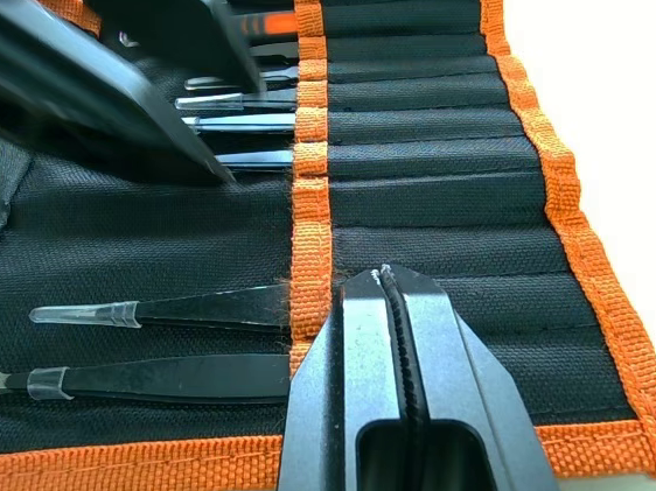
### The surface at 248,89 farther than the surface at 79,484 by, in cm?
approx. 6.2 cm

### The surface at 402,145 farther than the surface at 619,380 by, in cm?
approx. 4.1 cm

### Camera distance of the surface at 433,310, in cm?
approx. 7.4 cm

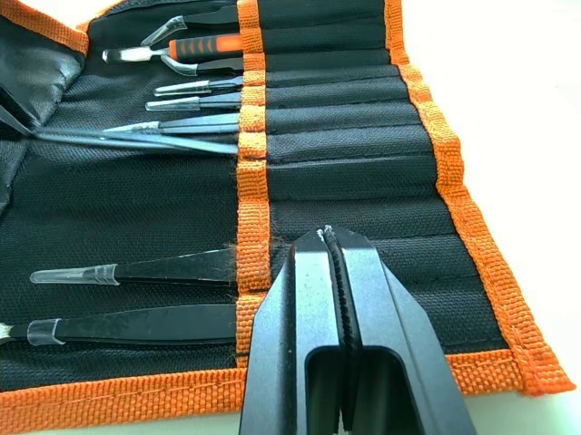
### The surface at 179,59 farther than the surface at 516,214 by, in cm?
approx. 5.6 cm

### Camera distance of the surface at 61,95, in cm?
approx. 16.3 cm

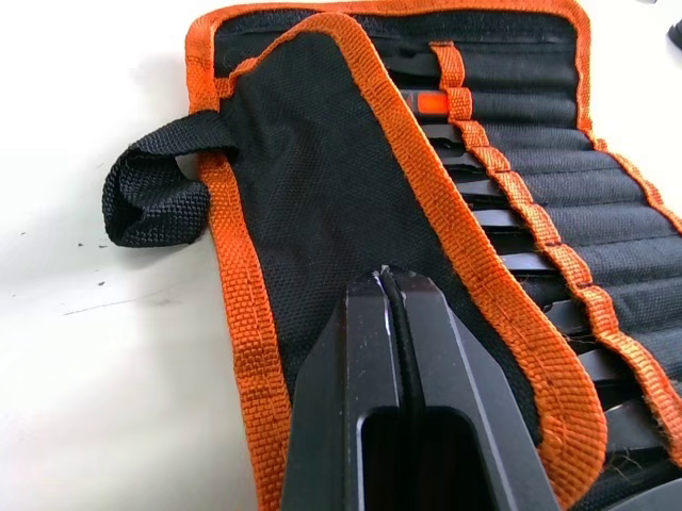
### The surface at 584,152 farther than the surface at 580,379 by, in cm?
approx. 8.9 cm

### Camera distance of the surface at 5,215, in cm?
approx. 10.2 cm

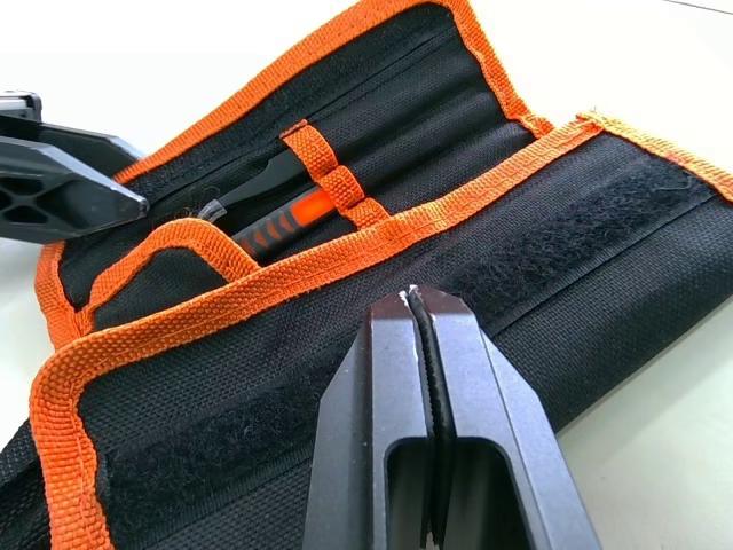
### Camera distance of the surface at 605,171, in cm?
approx. 11.2 cm

